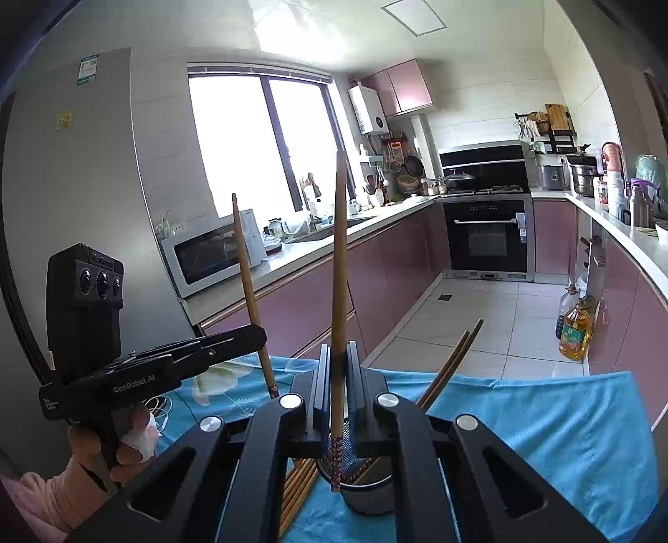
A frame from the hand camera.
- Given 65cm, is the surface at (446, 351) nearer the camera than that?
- No.
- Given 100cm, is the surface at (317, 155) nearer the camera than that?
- No.
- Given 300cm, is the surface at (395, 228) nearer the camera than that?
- Yes.
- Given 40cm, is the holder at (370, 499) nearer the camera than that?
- Yes.
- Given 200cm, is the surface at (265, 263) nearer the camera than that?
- Yes.
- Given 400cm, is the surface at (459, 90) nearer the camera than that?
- Yes.
